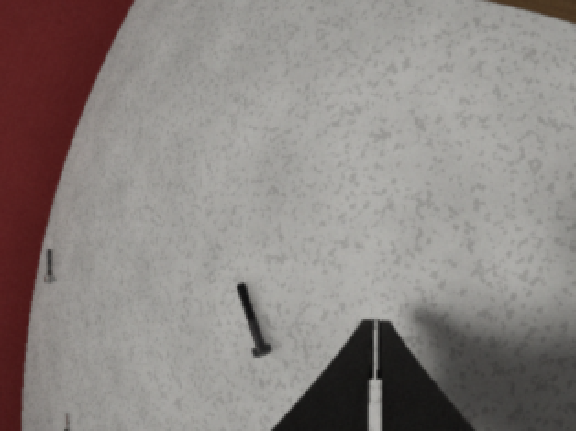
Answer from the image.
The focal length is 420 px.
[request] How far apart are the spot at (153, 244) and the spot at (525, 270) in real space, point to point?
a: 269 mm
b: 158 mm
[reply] a
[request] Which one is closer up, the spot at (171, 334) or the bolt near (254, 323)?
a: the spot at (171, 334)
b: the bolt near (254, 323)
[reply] b
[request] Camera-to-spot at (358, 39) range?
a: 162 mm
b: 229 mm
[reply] b
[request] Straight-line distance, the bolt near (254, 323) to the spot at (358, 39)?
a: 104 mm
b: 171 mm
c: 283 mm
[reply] b
